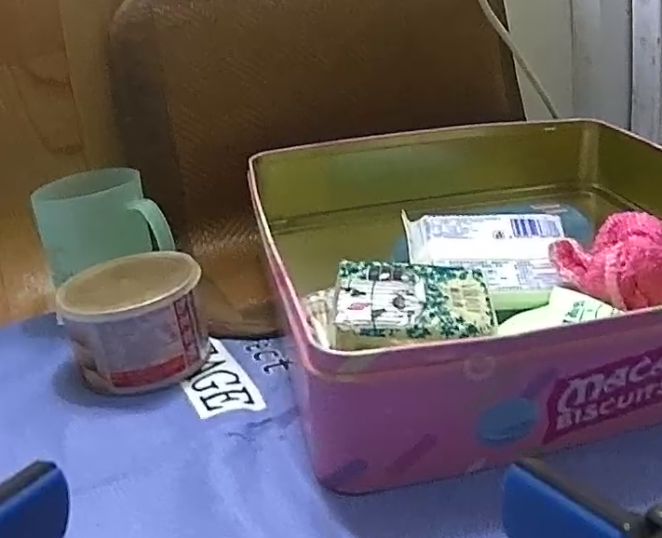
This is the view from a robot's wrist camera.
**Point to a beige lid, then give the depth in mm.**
(x=128, y=281), 390 mm

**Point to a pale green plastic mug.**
(x=97, y=221)

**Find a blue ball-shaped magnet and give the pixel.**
not in view

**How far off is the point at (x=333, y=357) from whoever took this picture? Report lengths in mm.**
259

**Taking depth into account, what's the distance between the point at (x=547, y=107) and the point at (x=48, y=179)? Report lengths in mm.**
496

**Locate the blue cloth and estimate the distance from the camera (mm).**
(x=139, y=487), 296 mm

